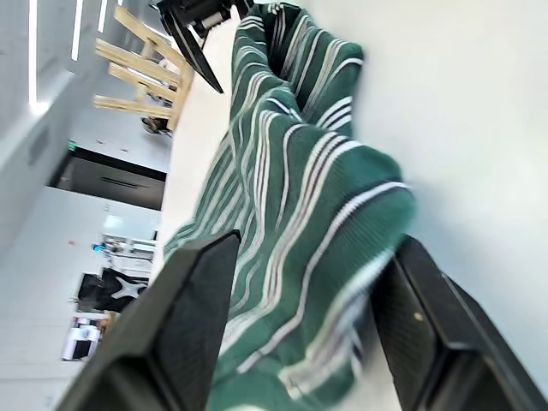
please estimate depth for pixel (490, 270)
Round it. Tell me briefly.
Measured from the camera, pixel (490, 270) is 7cm away.
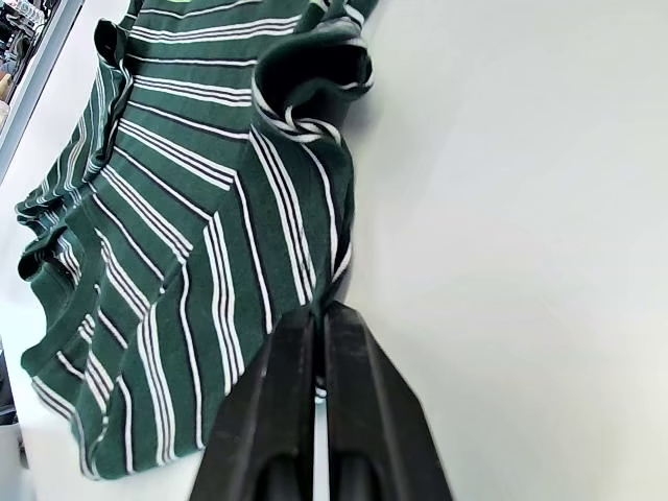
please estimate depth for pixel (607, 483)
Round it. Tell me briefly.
Measured from the camera, pixel (607, 483) is 7cm away.
